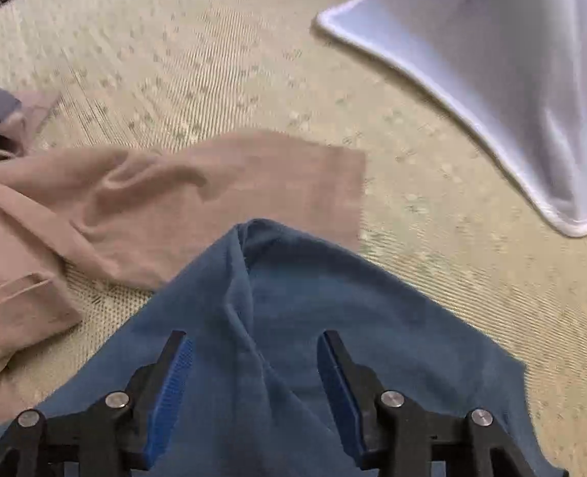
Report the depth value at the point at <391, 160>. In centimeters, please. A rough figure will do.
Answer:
Roughly 20 centimeters from the viewpoint.
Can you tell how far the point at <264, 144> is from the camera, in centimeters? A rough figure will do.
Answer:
Roughly 19 centimeters from the viewpoint.
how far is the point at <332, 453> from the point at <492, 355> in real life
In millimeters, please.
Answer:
~110 millimeters
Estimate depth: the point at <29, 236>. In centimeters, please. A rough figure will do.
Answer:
Somewhere near 13 centimeters.
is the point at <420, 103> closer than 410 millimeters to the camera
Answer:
yes
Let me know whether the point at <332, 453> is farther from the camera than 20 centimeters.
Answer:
no
